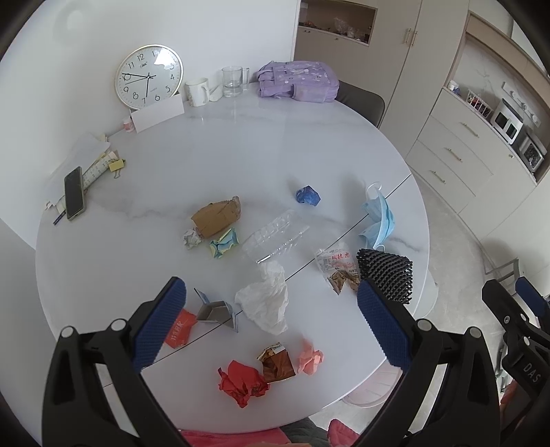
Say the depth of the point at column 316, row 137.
about 603 mm
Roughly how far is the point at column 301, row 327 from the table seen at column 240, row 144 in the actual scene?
about 481 mm
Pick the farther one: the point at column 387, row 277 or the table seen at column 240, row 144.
the table seen at column 240, row 144
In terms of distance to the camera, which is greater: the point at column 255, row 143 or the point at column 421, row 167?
the point at column 421, row 167
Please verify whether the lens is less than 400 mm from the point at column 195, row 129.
nope
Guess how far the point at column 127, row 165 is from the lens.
about 500 mm
